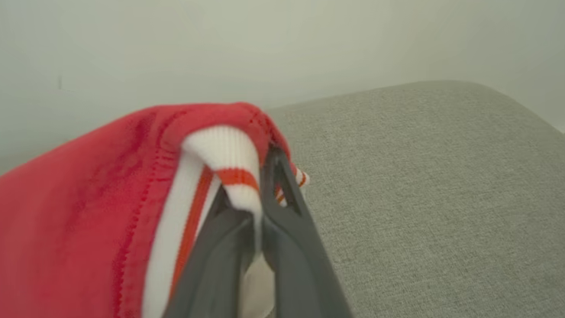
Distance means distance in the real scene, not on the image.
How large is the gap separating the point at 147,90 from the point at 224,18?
0.146m

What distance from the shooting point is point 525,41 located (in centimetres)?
59.6

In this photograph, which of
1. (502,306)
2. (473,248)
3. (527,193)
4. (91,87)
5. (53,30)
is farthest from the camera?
(91,87)

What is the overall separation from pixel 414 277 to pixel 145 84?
430 millimetres

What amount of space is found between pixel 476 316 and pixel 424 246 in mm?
49

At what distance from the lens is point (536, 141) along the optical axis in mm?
334

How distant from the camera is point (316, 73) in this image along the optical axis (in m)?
0.553

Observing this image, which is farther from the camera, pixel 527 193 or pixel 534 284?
pixel 527 193

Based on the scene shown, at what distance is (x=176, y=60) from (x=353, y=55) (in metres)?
0.253

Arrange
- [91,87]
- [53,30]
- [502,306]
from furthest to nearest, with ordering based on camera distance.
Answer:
[91,87] > [53,30] > [502,306]

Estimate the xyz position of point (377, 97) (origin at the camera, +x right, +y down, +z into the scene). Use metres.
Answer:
(0.103, -0.067, 0.408)

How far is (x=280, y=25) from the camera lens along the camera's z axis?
502 mm

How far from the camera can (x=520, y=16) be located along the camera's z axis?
56.7 centimetres

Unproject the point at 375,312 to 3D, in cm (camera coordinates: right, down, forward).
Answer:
(5.1, 8.4, 20.8)

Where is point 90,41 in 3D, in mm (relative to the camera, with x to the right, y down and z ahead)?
(-244, -149, 464)

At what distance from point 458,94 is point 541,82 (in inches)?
14.10

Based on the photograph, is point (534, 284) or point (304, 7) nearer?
point (534, 284)

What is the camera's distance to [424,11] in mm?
530

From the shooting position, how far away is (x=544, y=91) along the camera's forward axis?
665mm

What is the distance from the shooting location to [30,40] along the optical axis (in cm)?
44.8

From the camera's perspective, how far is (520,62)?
2.024 ft

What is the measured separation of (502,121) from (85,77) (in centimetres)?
49.6

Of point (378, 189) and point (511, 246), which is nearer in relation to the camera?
point (511, 246)
